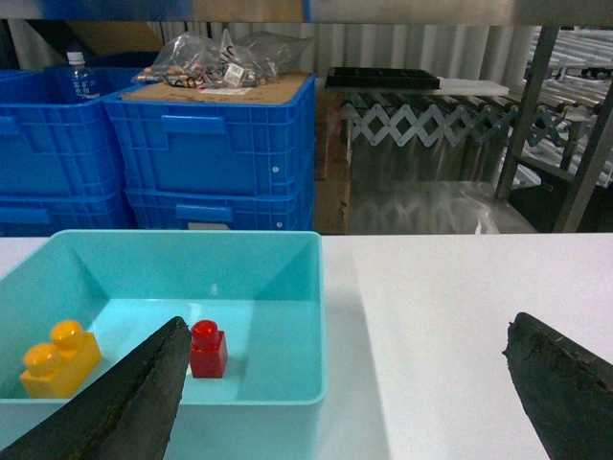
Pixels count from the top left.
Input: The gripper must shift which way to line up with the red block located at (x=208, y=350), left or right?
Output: left
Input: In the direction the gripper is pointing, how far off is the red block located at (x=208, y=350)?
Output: 18.8cm
